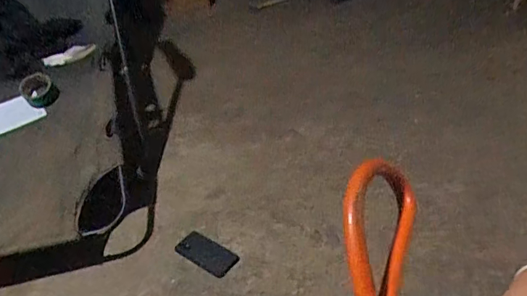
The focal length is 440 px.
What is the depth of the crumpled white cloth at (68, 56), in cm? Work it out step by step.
Edge pixels: (43, 64), (96, 45)
Real size across the line of sight ≈ 14.6 cm
Size in the image = √((96 - 43)² + (64 - 45)²) = 56 px
Distance = focal length · real size / size in the image = 440 · 14.6 / 56 = 114.7 cm
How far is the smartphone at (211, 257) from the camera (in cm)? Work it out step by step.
Edge pixels: (182, 238), (231, 268)
Real size across the line of sight ≈ 13.5 cm
Size in the image = √((231 - 182)² + (268 - 238)²) = 57 px
Distance = focal length · real size / size in the image = 440 · 13.5 / 57 = 104.2 cm
